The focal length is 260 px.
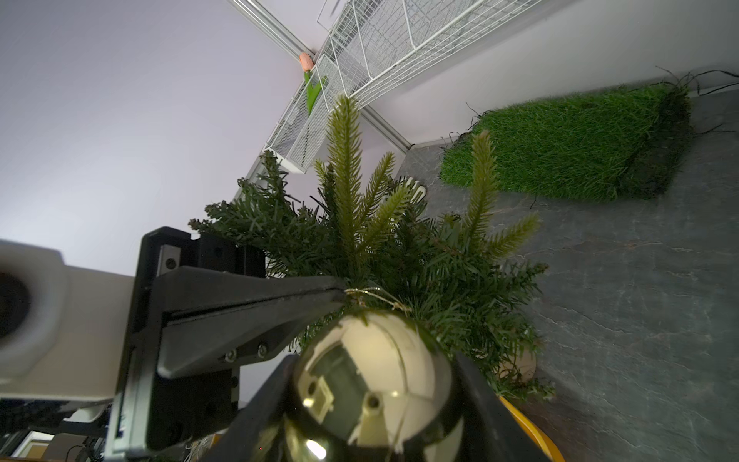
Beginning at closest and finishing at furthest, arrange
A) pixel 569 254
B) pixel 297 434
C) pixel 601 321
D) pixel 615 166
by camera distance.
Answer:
pixel 297 434 < pixel 601 321 < pixel 615 166 < pixel 569 254

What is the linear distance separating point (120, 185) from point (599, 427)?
0.966 metres

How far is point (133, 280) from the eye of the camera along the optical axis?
12.4 cm

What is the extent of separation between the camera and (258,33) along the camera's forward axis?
0.718 metres

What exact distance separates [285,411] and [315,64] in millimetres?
829

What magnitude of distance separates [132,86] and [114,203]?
0.872ft

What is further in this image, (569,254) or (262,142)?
(262,142)

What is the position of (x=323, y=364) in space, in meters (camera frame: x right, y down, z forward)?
(-0.014, 0.038, 0.075)

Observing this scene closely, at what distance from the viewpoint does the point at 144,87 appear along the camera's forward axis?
0.629 meters

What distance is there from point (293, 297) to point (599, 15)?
464 millimetres

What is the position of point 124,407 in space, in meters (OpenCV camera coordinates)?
(-0.097, 0.067, 0.101)

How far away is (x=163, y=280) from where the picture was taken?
0.391 feet

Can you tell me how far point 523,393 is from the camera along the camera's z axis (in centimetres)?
18.1

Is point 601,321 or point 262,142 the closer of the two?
point 601,321

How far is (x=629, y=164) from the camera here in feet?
1.033

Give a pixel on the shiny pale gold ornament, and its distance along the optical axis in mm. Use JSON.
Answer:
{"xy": [371, 380], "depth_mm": 69}

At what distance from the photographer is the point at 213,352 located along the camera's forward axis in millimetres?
109

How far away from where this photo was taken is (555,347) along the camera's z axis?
326 millimetres
